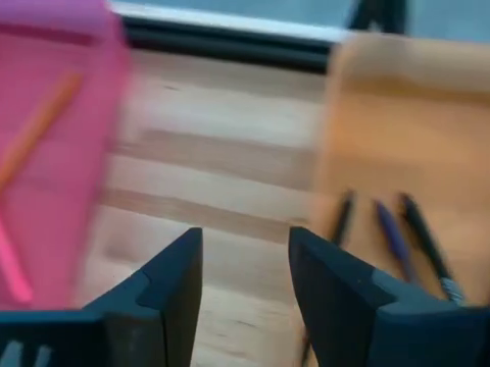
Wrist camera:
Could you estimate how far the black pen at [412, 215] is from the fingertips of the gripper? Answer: 18.5 centimetres
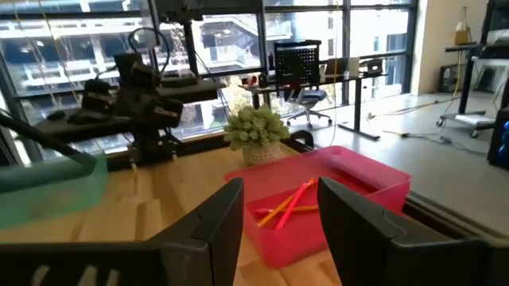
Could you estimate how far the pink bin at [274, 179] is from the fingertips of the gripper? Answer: 39.4 centimetres
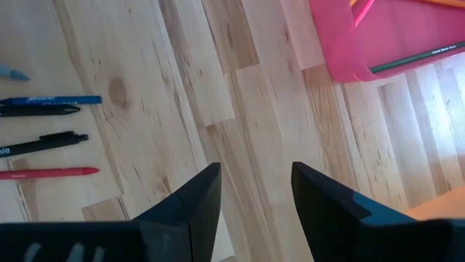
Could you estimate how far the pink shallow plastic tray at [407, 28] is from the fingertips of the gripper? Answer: 31.2 centimetres
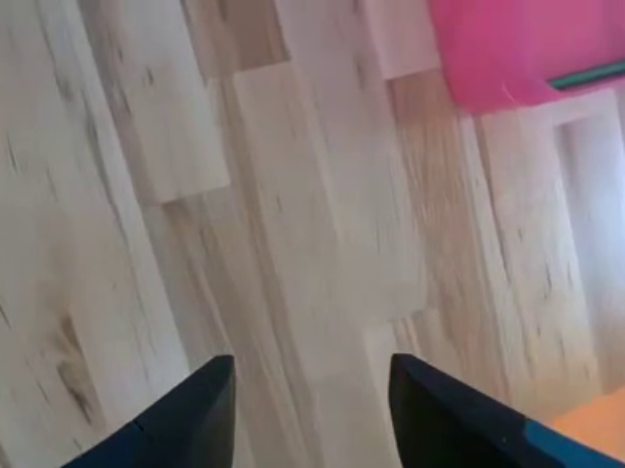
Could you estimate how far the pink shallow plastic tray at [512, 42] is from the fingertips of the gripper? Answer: 24.7 centimetres
